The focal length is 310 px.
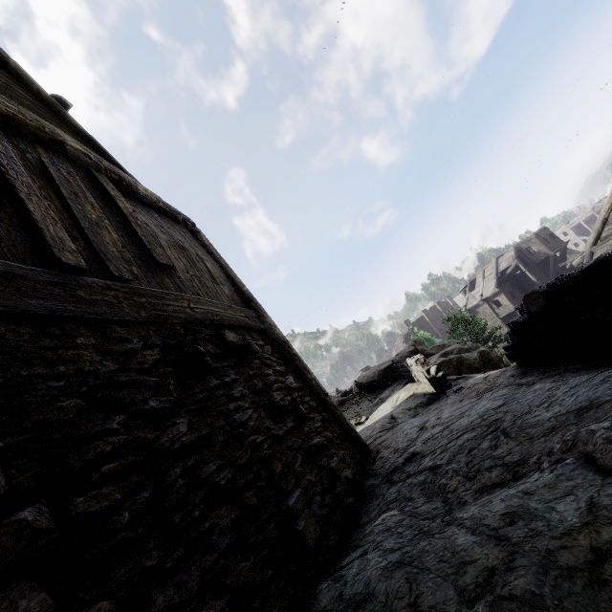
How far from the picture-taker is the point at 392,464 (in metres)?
3.74

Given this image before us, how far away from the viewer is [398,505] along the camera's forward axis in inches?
110

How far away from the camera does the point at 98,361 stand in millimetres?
1948

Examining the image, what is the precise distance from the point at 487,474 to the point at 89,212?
169 inches

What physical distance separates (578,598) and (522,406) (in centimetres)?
213

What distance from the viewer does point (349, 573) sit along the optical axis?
6.31 ft

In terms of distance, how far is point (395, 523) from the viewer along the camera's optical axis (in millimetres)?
2258

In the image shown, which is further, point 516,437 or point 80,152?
point 80,152

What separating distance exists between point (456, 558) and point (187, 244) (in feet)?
15.6

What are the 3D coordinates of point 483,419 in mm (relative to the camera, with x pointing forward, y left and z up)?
(3221, -1867, -1193)

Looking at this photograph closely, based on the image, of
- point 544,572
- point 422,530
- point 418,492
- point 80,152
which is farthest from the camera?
point 80,152

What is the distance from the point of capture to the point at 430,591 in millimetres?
1406

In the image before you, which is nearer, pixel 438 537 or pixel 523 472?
pixel 438 537

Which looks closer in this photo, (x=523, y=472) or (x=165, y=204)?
(x=523, y=472)

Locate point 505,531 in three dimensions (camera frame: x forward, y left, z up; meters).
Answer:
(1.54, -1.01, -1.14)

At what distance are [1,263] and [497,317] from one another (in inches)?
1664

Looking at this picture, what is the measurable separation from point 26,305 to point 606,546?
9.89 feet

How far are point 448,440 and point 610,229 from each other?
20858 millimetres

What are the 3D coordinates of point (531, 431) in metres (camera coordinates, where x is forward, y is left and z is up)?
(2.46, -1.81, -1.01)

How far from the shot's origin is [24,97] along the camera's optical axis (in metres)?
3.89

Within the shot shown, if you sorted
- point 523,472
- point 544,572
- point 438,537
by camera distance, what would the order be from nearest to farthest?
point 544,572 → point 438,537 → point 523,472

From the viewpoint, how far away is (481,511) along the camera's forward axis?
5.90ft

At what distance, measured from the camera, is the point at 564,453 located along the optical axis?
190cm
